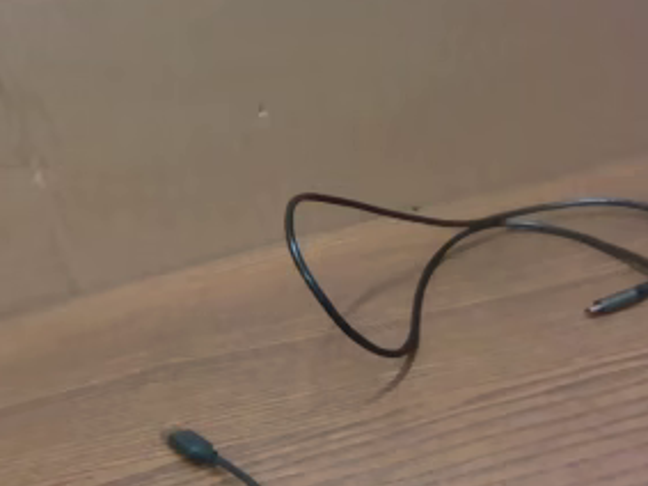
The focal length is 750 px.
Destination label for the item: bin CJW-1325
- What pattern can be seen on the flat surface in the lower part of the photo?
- It has a wood-grain pattern of fine, roughly parallel lines.
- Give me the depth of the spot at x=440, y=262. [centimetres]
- 54 centimetres, roughly.
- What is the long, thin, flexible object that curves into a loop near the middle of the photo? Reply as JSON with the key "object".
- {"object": "cable"}
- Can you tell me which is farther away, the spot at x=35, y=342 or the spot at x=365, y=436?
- the spot at x=35, y=342
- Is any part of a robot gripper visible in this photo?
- No, none visible
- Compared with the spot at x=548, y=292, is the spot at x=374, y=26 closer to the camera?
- No
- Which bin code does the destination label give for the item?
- CJW-1325
